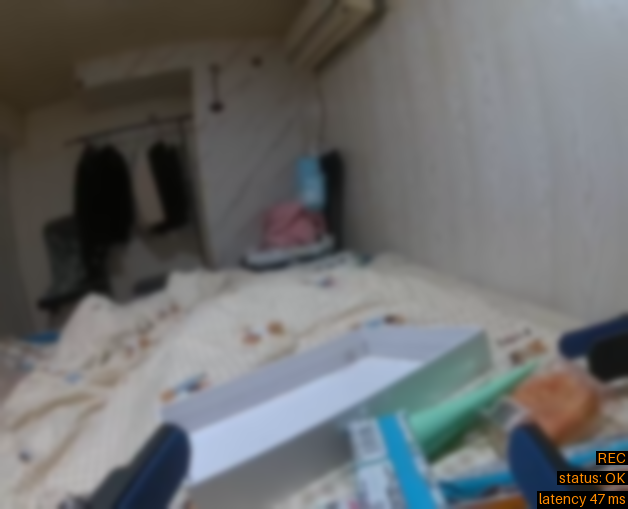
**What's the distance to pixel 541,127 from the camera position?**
75.1 cm.

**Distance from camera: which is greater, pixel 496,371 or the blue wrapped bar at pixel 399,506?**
Pixel 496,371.

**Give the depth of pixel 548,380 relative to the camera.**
19.2 cm.

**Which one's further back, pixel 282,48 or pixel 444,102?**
Pixel 282,48.

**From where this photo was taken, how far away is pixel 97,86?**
191.4 cm.

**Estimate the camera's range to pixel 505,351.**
42.9 cm.

